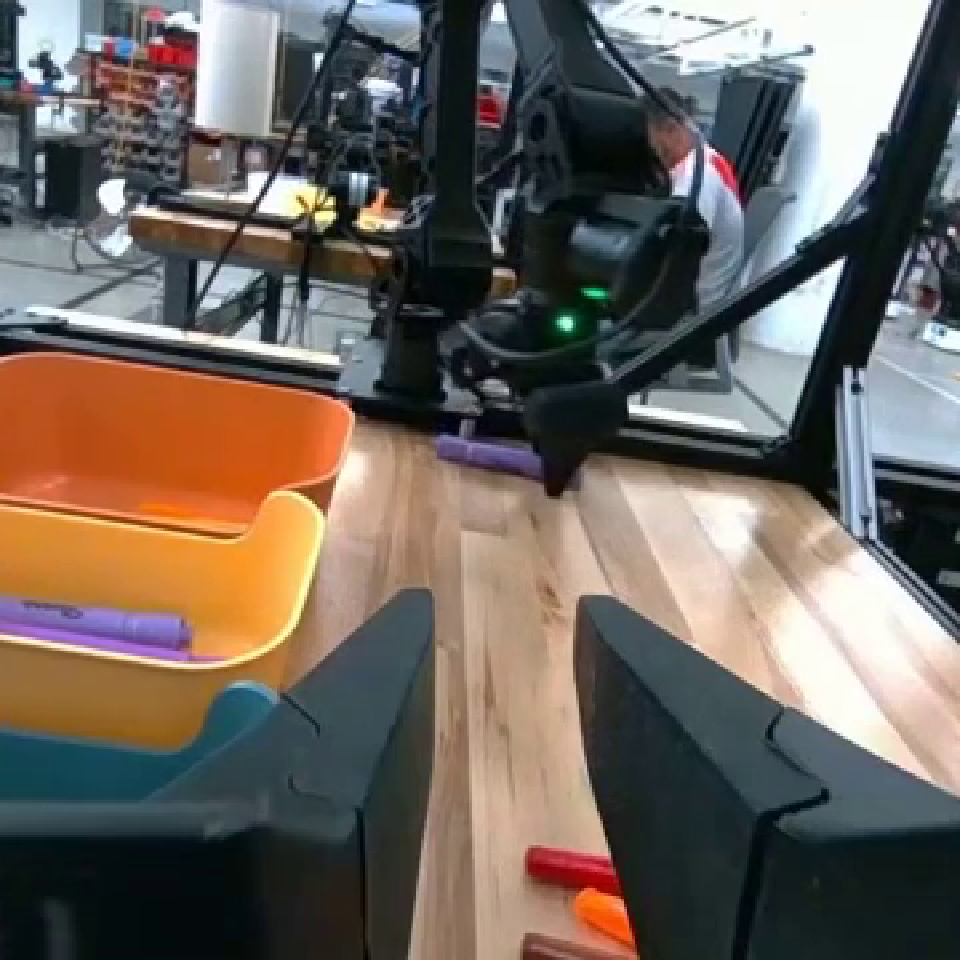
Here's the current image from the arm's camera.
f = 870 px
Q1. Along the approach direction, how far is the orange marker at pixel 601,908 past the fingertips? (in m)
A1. 0.139m.

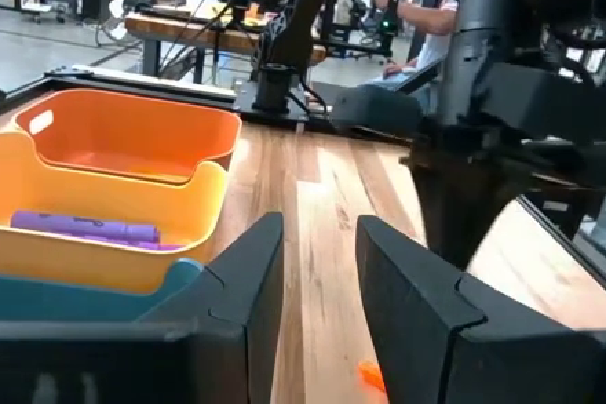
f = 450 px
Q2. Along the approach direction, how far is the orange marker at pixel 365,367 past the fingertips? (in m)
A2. 0.146m.

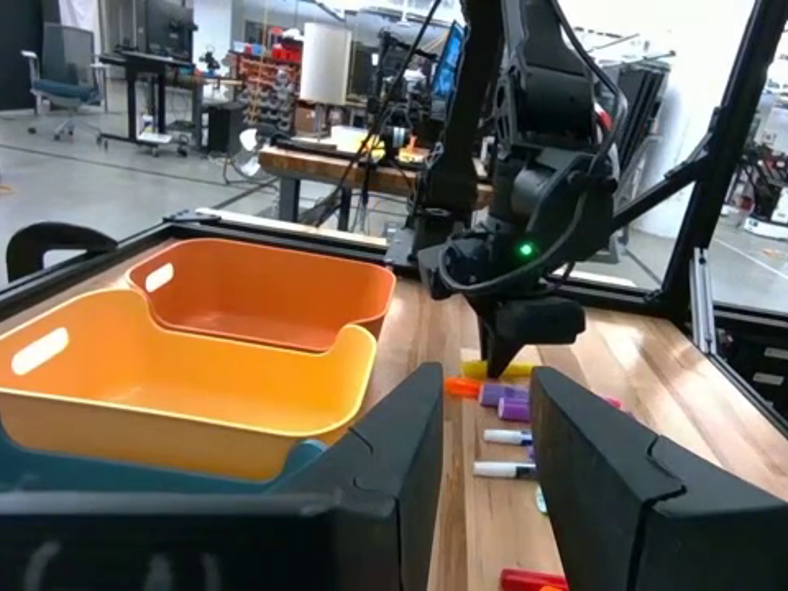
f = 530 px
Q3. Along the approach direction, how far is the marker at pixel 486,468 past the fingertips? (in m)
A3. 0.239m.

